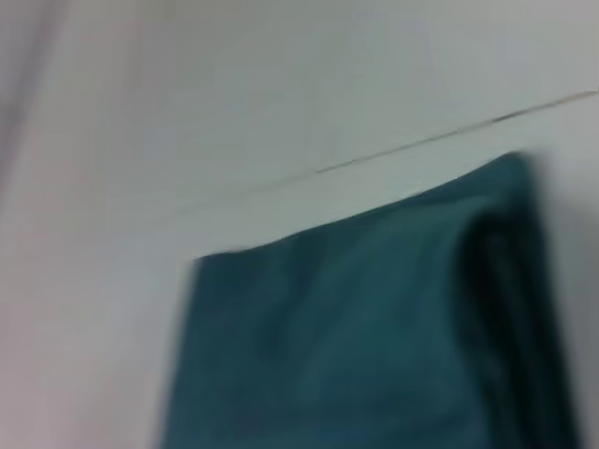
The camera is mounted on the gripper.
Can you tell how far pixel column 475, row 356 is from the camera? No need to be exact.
about 0.31 m

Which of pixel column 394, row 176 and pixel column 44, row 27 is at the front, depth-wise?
pixel column 394, row 176

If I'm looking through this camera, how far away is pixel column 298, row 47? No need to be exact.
about 0.54 m

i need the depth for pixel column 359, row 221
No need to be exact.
about 0.42 m

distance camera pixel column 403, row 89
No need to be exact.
about 0.44 m

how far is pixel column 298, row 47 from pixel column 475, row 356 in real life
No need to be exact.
about 0.32 m

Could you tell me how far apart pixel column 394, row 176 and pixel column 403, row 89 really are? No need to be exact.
about 0.07 m

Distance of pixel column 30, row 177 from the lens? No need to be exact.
about 0.84 m

